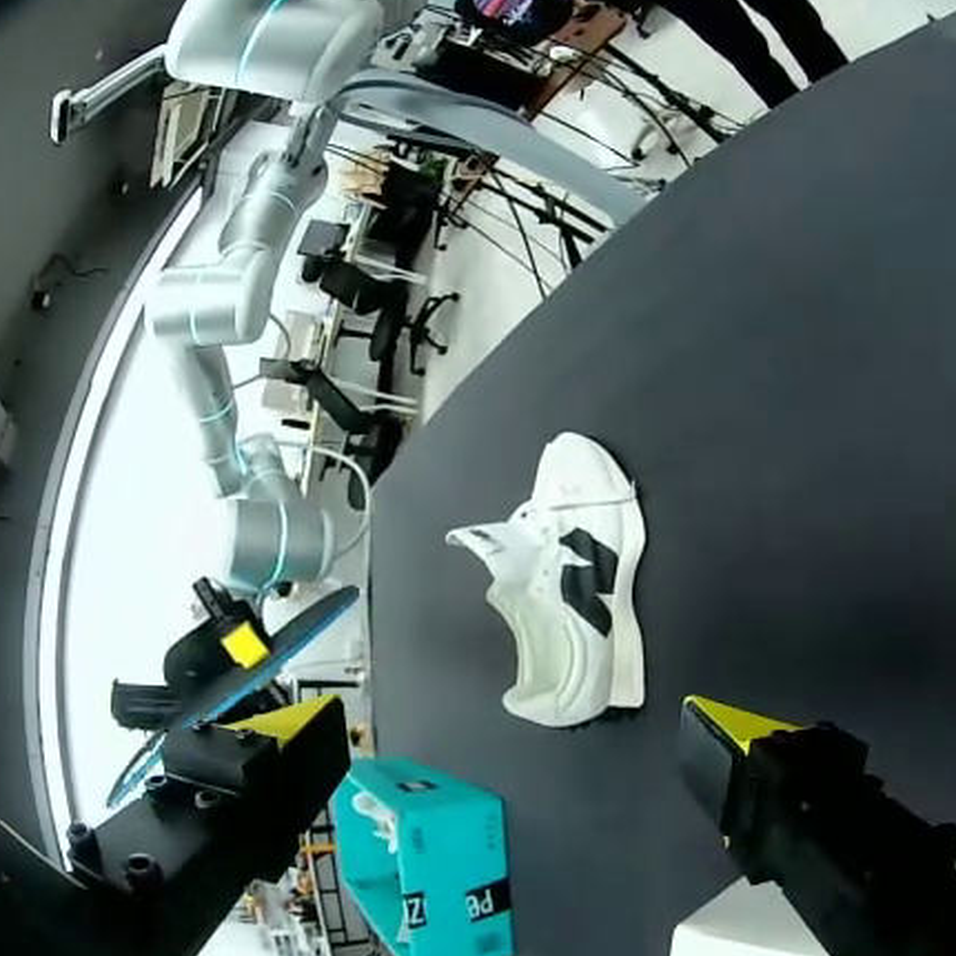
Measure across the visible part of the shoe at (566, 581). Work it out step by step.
Actual size ≈ 14.5 cm
Edges: (493, 607), (640, 557)
Apparent size = √((640 - 493)² + (607 - 557)²) = 155 px
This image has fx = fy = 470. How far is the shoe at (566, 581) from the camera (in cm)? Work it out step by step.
Distance = focal length · actual size / apparent size = 470 · 14.5 / 155 = 44.0 cm
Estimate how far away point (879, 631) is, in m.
0.238
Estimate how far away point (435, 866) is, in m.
0.481
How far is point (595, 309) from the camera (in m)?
0.532
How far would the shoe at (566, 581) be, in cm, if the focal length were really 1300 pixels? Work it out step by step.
Distance = focal length · actual size / apparent size = 1300 · 14.5 / 155 = 121.6 cm
